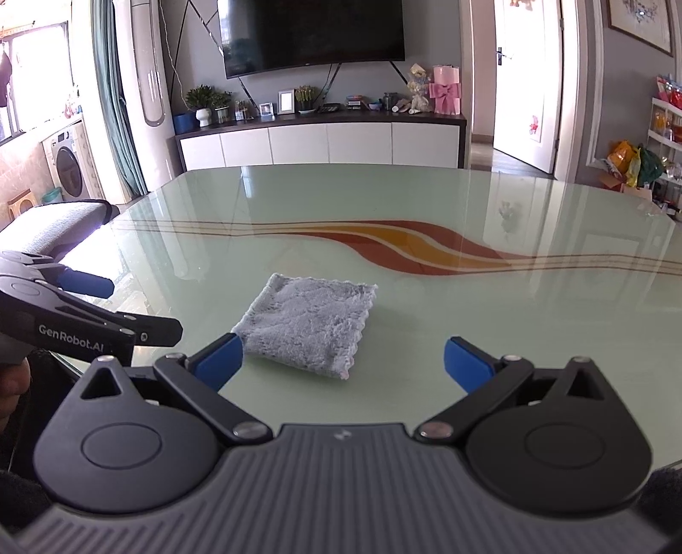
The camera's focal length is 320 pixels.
depth of the point at (x=494, y=99) - 2.34 meters
distance from camera to the point at (x=326, y=15) - 1.47 meters
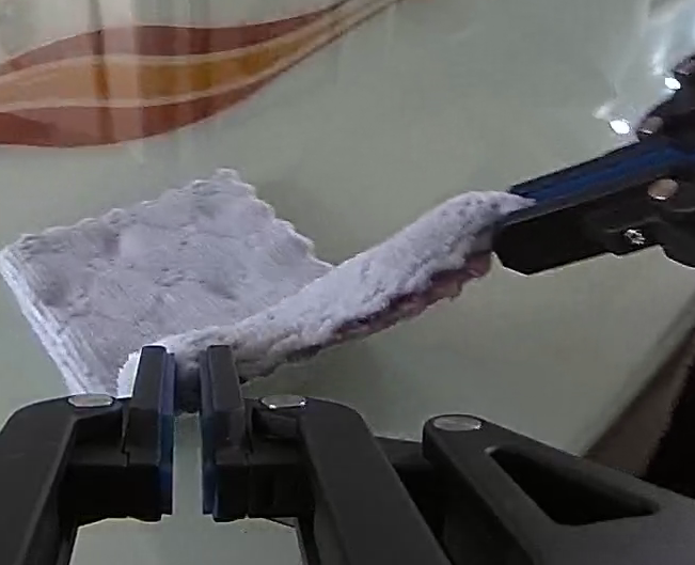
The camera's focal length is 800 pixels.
depth of the point at (x=156, y=12) - 0.51 meters
distance from camera to the towel at (x=178, y=256) - 0.32 meters
